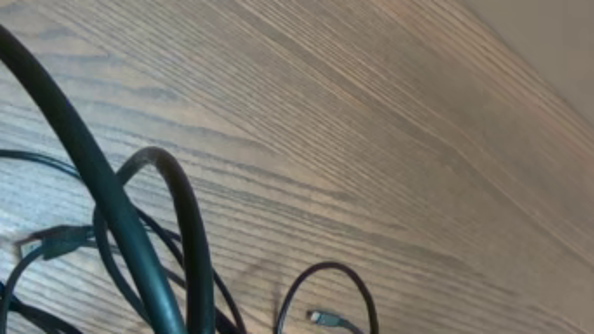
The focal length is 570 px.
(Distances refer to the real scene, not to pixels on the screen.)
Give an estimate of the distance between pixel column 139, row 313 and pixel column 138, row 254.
292 mm
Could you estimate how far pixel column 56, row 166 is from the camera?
328 mm
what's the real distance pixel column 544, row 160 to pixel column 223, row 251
460 mm
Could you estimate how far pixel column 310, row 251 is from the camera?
458 mm
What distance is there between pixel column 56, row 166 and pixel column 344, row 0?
298 mm
